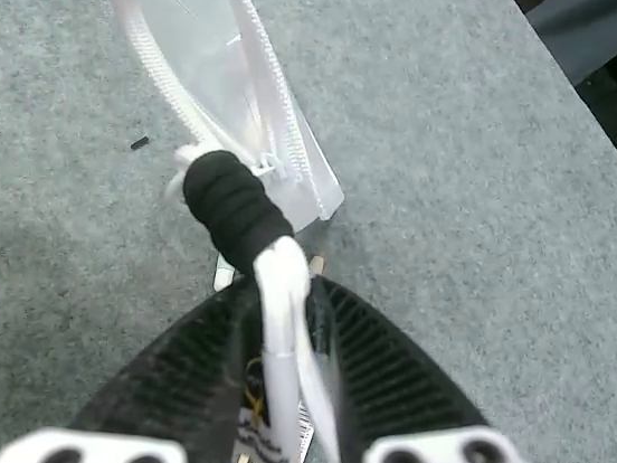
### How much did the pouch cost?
The photo can't show that.

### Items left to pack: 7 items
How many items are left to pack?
7 items.

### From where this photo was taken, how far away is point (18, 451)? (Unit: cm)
7.4

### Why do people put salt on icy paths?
Salt lowers the freezing point of water, so it helps the ice melt.

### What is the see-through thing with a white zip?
A clear zip pouch.

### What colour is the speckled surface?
The speckled surface is grey.

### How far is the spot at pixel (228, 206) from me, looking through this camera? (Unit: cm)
12.7

